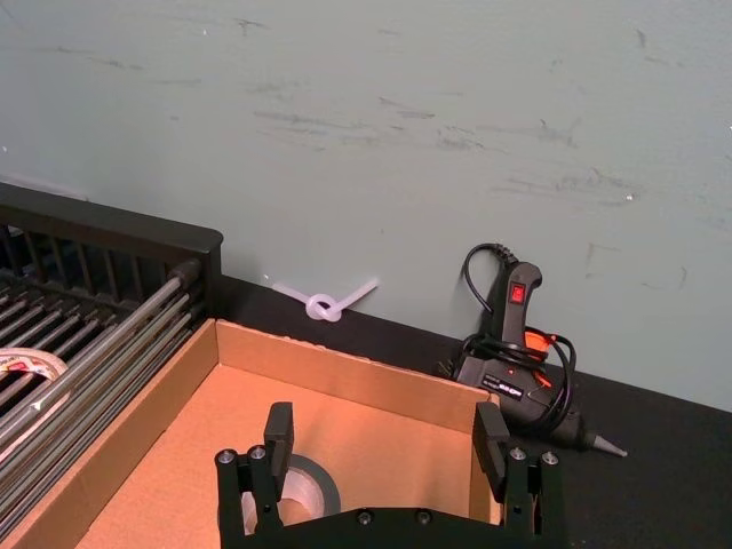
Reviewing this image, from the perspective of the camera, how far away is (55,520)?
202 mm

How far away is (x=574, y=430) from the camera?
289mm

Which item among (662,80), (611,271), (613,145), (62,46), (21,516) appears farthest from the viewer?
(62,46)

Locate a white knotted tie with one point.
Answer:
(326, 304)

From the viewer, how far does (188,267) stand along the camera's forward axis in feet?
0.953

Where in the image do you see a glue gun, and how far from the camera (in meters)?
[522, 343], 0.303 meters

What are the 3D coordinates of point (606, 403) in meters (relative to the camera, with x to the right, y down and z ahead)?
(0.183, 0.094, 0.343)

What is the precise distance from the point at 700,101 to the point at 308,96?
24.1 centimetres

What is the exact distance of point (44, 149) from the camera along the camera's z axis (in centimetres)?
42.6

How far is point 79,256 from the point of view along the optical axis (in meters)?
0.329

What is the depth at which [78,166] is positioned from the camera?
1.387 feet

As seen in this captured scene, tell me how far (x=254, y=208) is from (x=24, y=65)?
0.235 metres

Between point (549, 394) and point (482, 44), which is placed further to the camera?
point (549, 394)

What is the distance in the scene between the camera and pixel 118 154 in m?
0.401

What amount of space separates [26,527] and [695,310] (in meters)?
0.401

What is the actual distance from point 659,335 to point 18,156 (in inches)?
23.44

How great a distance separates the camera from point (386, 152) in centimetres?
32.3

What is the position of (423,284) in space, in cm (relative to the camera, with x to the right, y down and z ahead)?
(4.5, 0.2, 37.0)

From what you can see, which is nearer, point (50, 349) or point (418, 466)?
point (418, 466)
